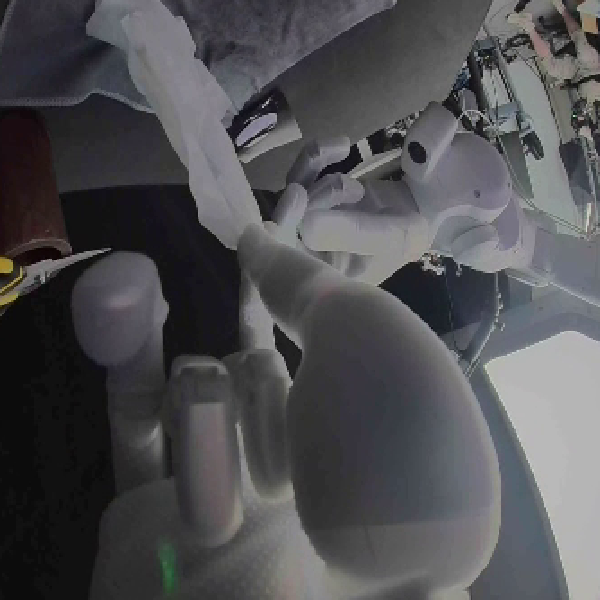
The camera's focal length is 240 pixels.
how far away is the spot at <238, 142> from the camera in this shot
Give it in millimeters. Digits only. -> 371
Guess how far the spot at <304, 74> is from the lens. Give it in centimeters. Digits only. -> 30.0
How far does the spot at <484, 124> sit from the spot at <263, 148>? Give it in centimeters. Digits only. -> 69.2
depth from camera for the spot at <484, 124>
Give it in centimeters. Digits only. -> 57.1
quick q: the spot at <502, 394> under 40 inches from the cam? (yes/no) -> No
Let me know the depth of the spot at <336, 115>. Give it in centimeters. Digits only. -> 45.9
